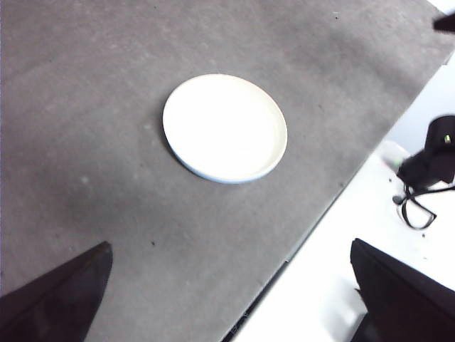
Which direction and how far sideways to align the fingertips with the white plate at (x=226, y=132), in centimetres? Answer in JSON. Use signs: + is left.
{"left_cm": 1.2}
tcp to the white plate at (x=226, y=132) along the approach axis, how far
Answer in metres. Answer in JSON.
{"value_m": 0.423}
